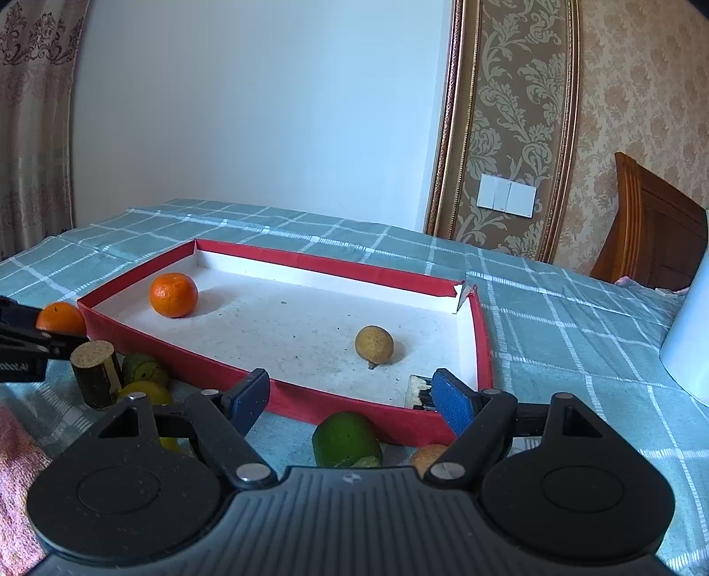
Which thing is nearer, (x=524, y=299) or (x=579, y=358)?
(x=579, y=358)

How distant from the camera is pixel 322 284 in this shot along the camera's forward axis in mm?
349

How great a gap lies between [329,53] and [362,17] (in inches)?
5.87

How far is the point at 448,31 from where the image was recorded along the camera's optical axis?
2.053 feet

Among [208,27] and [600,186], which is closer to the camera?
[208,27]

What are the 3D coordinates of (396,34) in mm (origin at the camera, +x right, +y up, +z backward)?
(123, 716, -696)

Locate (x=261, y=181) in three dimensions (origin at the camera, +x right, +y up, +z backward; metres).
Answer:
(-0.255, 0.325, -0.881)

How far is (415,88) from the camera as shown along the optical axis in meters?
0.764

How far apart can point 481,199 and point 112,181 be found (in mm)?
1161

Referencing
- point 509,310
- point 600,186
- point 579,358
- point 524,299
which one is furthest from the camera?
point 600,186

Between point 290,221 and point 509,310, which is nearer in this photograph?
point 509,310

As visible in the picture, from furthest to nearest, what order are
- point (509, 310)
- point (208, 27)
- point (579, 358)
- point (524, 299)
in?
point (208, 27) → point (524, 299) → point (509, 310) → point (579, 358)

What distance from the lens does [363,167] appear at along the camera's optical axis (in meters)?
0.861

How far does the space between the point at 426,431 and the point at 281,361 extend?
12.1cm

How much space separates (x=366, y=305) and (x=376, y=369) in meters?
0.098

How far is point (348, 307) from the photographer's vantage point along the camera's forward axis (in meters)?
0.322

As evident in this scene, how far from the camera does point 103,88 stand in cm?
71.7

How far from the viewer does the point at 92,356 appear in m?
0.159

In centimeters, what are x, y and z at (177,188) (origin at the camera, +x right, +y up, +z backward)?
(-53.4, 33.2, -88.4)

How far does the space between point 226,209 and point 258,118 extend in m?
0.341

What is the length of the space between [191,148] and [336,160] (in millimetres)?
440

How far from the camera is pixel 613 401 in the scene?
0.220 meters

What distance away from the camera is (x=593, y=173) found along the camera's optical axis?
79.9 centimetres
